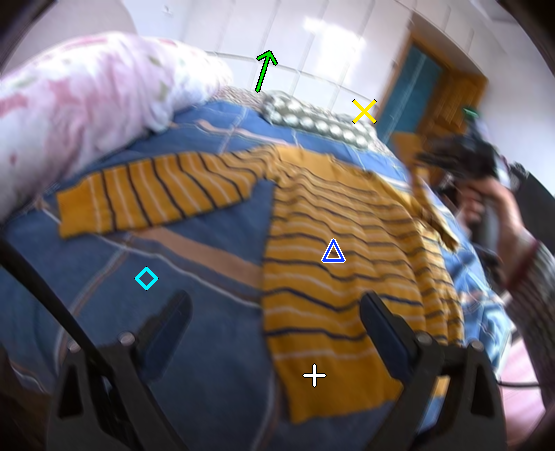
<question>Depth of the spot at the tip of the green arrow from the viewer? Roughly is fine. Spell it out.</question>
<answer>One hundred forty-six centimetres.</answer>
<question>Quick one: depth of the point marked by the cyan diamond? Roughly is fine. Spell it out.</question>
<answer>Seventeen centimetres.</answer>
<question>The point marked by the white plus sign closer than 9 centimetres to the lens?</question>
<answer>Nope.</answer>
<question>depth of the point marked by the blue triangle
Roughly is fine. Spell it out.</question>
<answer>Twenty-seven centimetres.</answer>
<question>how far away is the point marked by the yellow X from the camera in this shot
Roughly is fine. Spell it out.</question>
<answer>One hundred eighty-nine centimetres.</answer>
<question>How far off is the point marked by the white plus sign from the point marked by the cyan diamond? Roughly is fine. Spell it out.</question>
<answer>Seventeen centimetres.</answer>
